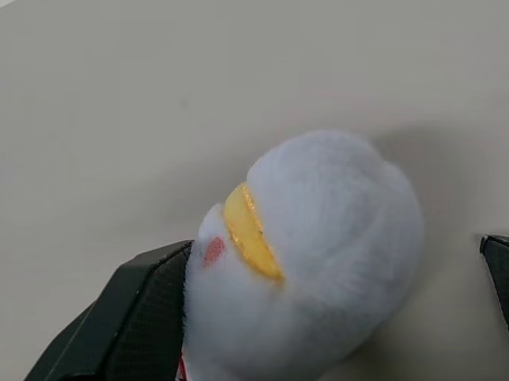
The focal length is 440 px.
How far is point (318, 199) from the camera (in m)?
0.076
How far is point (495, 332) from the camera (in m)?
0.092
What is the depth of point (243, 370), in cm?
8.3
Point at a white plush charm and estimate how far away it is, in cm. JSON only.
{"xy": [305, 259], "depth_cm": 8.1}
